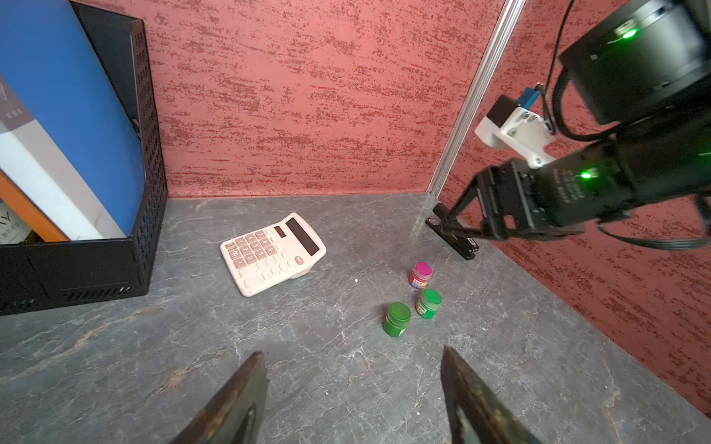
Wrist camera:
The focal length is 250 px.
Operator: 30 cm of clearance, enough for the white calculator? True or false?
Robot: True.
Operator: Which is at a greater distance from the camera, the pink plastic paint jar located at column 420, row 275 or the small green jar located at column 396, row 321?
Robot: The pink plastic paint jar, I'd say.
